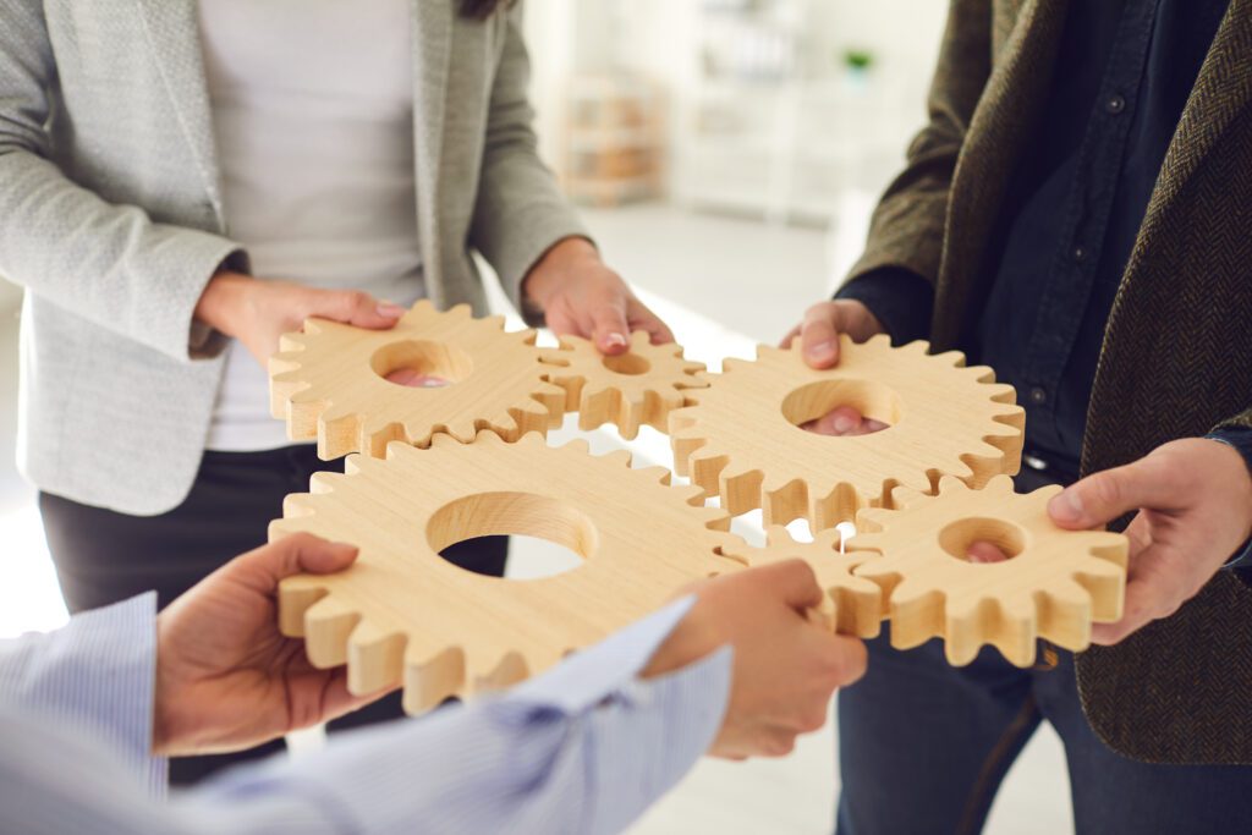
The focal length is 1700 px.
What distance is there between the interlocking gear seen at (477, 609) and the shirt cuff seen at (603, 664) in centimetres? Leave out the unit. 12.5
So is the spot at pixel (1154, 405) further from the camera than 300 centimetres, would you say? No.
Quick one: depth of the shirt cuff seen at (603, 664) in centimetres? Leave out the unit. 79.1
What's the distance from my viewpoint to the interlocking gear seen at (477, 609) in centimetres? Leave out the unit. 89.6
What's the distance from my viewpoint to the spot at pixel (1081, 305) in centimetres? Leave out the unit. 122.6
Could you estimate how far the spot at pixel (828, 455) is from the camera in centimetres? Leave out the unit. 105.9
